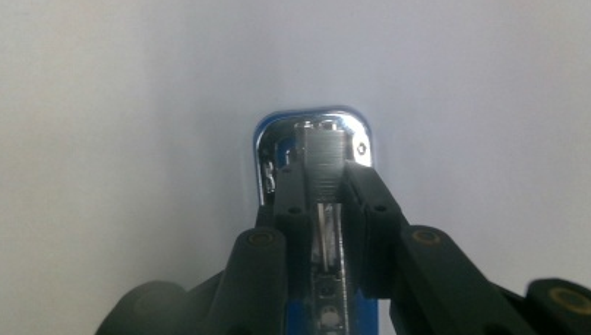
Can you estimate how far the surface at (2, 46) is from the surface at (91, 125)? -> They're about 2.3 in apart.
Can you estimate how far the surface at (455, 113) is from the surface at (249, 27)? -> They're about 4.4 in apart.
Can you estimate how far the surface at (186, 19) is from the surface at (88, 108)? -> They're about 2.7 in apart.
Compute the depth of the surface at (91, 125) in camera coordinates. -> It's about 6.4 in away.
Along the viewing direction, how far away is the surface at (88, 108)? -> About 6.4 in from the camera.
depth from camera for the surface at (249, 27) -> Somewhere near 6.2 in.
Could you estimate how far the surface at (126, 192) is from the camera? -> It's about 6.5 in away.
